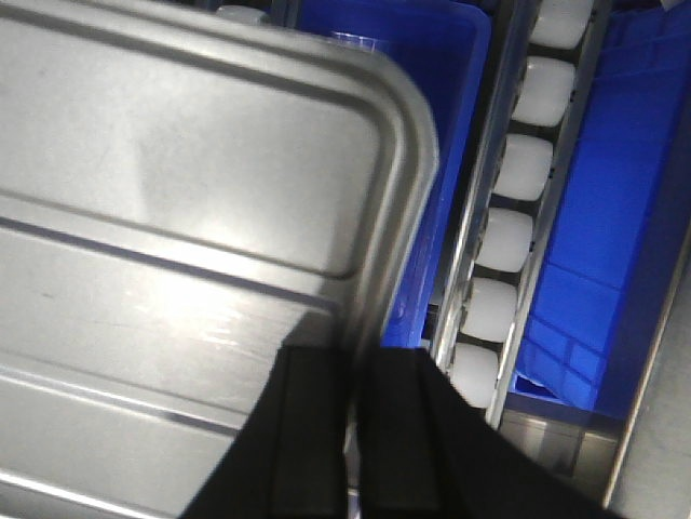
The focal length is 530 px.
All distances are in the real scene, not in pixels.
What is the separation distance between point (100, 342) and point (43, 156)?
45mm

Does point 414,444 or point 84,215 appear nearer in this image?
point 414,444

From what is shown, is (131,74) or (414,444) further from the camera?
(131,74)

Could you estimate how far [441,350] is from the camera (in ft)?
0.868

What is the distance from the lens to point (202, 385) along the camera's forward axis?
0.129 metres

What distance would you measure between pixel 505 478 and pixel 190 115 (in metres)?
0.089

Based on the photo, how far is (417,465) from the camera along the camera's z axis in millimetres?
79

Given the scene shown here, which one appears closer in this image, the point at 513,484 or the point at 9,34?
the point at 513,484

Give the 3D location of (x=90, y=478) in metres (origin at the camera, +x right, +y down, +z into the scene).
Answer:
(-0.069, 0.065, 0.145)

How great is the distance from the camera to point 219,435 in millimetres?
133

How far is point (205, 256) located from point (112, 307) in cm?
2.7

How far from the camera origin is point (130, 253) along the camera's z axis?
0.120 m

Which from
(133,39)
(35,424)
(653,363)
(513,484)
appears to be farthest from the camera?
(653,363)

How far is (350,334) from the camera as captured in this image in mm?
116

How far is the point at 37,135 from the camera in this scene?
0.118 m

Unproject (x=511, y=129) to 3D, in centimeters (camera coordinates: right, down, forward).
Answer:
(8.1, -5.4, 26.3)

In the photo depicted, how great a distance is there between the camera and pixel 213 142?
115mm

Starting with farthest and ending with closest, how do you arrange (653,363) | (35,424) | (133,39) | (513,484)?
(653,363) → (35,424) → (133,39) → (513,484)

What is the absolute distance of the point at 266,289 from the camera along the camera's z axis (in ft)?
0.390

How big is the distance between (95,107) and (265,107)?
0.037m

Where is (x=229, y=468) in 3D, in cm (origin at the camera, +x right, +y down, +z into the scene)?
(-1.6, 3.2, 7.4)

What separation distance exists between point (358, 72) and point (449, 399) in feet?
0.205
